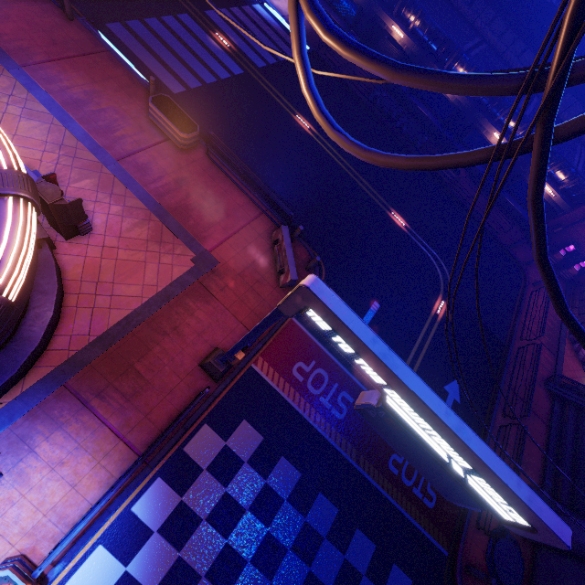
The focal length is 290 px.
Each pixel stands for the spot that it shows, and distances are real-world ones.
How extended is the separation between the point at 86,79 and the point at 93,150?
3.69 m

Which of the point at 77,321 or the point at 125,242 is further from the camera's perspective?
the point at 125,242

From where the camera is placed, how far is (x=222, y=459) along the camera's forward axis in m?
9.29

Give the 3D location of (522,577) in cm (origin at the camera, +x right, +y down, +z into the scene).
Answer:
(925, 1146, 1177)

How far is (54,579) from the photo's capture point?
698 centimetres

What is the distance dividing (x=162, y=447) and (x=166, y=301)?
456 cm

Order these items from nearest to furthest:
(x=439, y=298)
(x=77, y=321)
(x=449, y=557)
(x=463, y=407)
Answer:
(x=77, y=321)
(x=449, y=557)
(x=463, y=407)
(x=439, y=298)

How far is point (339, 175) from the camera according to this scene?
16750mm

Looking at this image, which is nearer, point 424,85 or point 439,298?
point 424,85

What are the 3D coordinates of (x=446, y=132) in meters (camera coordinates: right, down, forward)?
(11.62, -12.03, 22.06)

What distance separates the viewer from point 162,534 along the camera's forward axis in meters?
8.05

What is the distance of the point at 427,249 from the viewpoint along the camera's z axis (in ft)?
57.4

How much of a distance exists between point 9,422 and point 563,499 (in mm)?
21683

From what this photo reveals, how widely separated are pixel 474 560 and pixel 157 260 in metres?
16.5

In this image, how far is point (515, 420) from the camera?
1495 cm

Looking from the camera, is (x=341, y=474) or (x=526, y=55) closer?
(x=341, y=474)

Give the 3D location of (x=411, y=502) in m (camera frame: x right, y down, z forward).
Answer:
(4.61, 8.11, 11.30)

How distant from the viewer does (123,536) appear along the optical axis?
305 inches

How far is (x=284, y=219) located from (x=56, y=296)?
361 inches

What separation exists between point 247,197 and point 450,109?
730 inches

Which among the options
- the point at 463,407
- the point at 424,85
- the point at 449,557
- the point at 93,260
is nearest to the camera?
the point at 424,85

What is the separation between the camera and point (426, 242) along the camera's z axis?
17.7m

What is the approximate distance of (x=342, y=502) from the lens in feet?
33.7
